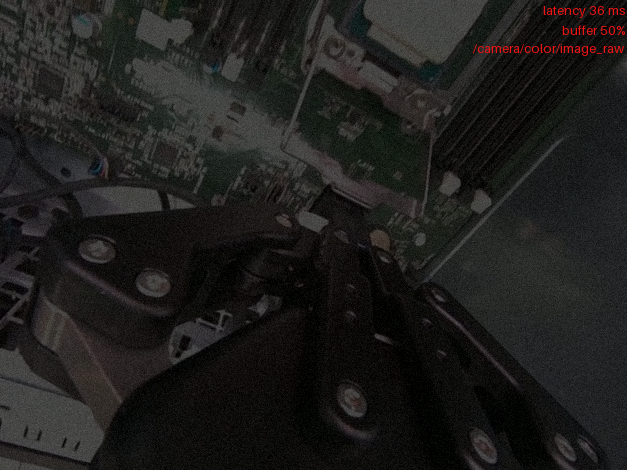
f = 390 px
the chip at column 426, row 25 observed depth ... 0.158 m
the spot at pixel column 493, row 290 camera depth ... 0.209 m
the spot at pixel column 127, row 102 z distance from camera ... 0.184 m
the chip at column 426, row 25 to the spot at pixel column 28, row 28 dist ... 0.170 m
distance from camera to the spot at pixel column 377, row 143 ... 0.195 m
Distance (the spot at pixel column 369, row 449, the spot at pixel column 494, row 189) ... 0.179 m
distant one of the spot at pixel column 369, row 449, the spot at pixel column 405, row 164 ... the spot at pixel column 405, row 164
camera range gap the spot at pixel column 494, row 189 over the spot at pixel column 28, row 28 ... 0.040 m
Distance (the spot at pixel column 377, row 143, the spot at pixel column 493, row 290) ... 0.101 m
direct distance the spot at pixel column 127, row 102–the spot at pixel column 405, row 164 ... 0.140 m
